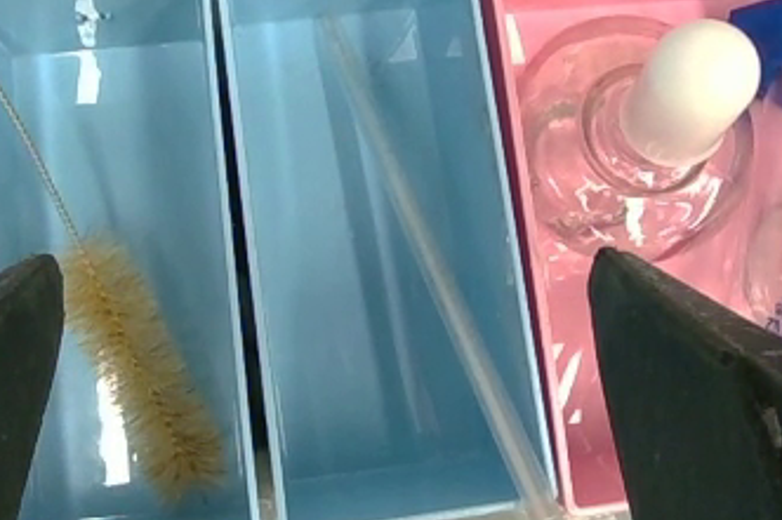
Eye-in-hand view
If this shot were printed on clear film and looked at from the front, would the tan bristle brush at (x=116, y=318) appear on the left or right of the white stopper at (x=696, y=83)?

left

Would a rightward swipe starting at the white stopper at (x=696, y=83), as seen by the camera, head toward the tan bristle brush at (x=116, y=318)?

no

